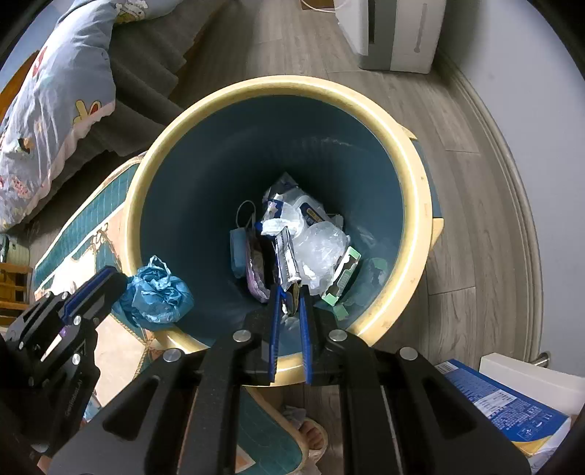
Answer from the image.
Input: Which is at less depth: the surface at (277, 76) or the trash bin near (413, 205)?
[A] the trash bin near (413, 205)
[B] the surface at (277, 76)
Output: A
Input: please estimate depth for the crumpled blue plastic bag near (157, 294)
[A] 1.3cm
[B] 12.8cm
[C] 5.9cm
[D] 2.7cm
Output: B
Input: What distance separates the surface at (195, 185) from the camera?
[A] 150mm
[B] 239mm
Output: B
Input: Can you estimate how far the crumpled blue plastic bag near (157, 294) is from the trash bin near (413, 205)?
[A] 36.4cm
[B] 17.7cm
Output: B
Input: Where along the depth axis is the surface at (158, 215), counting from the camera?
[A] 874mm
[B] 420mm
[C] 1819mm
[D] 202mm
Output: D
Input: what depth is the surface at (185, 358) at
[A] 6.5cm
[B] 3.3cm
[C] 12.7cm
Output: A
